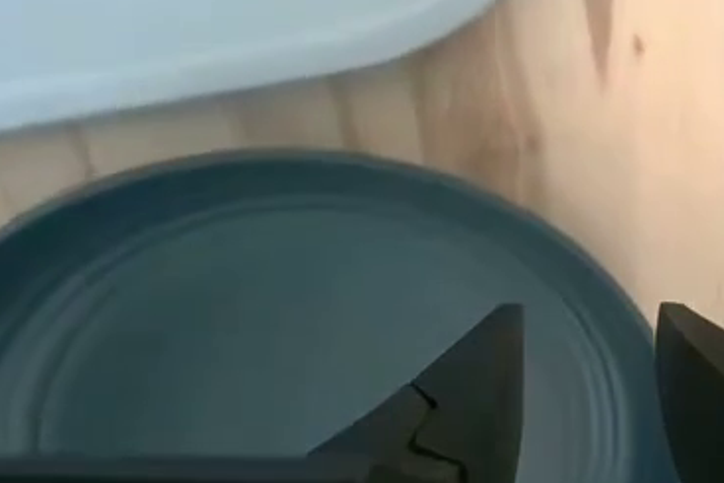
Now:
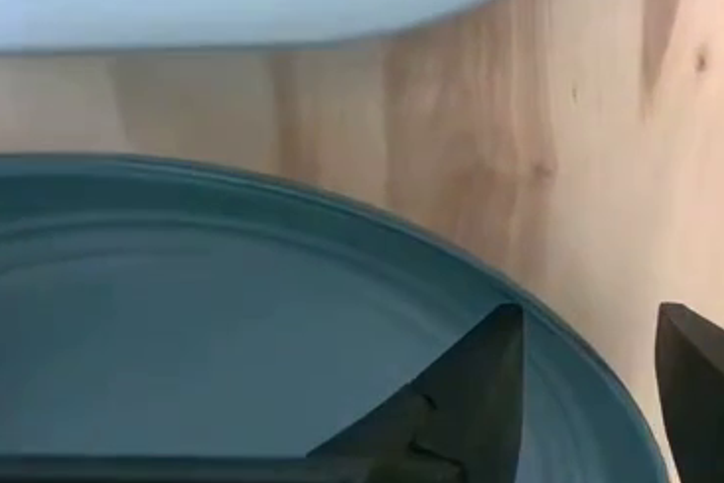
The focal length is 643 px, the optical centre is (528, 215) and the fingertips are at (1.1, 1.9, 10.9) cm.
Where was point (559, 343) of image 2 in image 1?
[576, 266]
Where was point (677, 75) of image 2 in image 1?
[621, 60]
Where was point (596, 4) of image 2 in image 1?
[552, 13]
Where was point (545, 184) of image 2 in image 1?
[539, 149]
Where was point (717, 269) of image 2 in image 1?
[686, 199]
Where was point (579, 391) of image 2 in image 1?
[593, 309]
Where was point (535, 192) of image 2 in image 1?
[532, 156]
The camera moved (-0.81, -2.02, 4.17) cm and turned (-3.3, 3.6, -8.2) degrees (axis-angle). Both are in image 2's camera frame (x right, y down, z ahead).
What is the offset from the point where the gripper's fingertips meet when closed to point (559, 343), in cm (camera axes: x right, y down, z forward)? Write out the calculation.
Match in image 1: (576, 266)
Lens distortion: small
Corrected for the turn = (576, 266) rotated by (3.3, -3.6, 8.2) degrees = (530, 232)
Disparity in y = 232 - 343 = -111 px
Pixels from centre = 232 - 215 = 17 px
Depth = (focal length · move down - pixels from centre · move ahead) / disparity = (643 · (-2.02) - 17 · 4.17) / (-111) = (-1298.86 - 70.89) / (-111) = -1369.75 / (-111) = 12.3 cm
Right of the camera = (x - centre x) · depth / focal length = (559 - 528) · 12.3 / 643 = 0.6 cm
Down from the camera = (y - centre y) · depth / focal length = (343 - 215) · 12.3 / 643 = 2.4 cm
Offset = (right, down, depth) - fingertips = (0.6, 2.4, 12.3) - (1.1, 1.9, 10.9) = (-0.5, 0.5, 1.4) cm
Is that point where the fingertips would close? maybe
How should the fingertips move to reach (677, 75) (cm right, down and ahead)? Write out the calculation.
Match in image 1: (621, 60)
Lens distortion: small
Corrected for the turn = (621, 60) rotated by (3.3, -3.6, 8.2) degrees = (605, 34)
Disparity in x = 605 - 677 = -72 px
Pixels from centre = 605 - 528 = 77 px
Depth = (focal length · move right - pixels from centre · move ahead) / disparity = (643 · (-0.81) - 77 · 4.17) / (-72) = (-520.83 - 321.09) / (-72) = -841.92 / (-72) = 11.7 cm
Right of the camera = (x - centre x) · depth / focal length = (677 - 528) · 11.7 / 643 = 2.7 cm
Down from the camera = (y - centre y) · depth / focal length = (75 - 215) · 11.7 / 643 = -2.5 cm
Offset = (right, down, depth) - fingertips = (2.7, -2.5, 11.7) - (1.1, 1.9, 10.9) = (1.6, -4.4, 0.8) cm
Is that point where the fingertips would close? no
